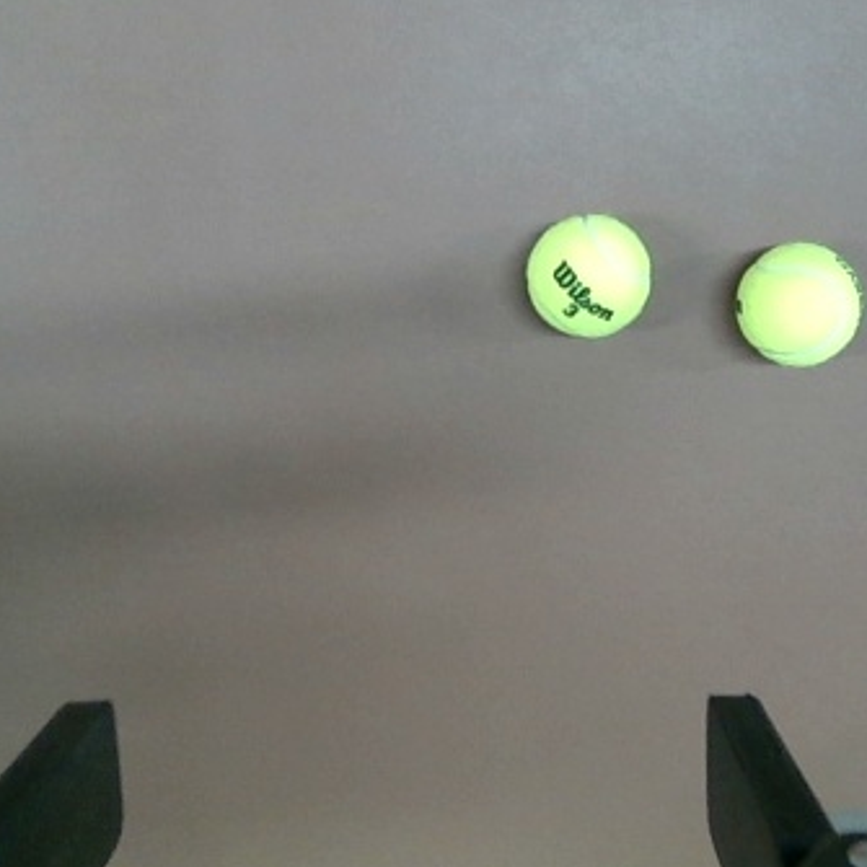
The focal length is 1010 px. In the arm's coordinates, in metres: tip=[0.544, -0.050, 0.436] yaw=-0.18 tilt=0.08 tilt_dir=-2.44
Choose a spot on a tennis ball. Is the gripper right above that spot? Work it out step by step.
Tennis ball: pixel (591, 267)
Going straight down, the gripper lands at: (491, 322)
Offset right in the picture ≈ 0.054 m
Offset up in the picture ≈ 0.037 m
Picture right, in the arm's axes = (cos(yaw), sin(yaw)) = (cos(-0.18), sin(-0.18)) = (0.984, -0.179)
Picture up, in the arm's axes = (-sin(yaw), cos(yaw)) = (0.179, 0.984)
Move = offset right × picture right + offset up × picture up = 0.054 × (0.984, -0.179) + 0.037 × (0.179, 0.984) = (0.060, 0.027) m
Target = tip + move = (0.544, -0.050) + (0.060, 0.027) = (0.604, -0.023) m
Length of the move = √(0.060² + 0.027²) = 0.066 m
Lined up (within 0.02 m)? 0.066 ≥ 0.02, so no
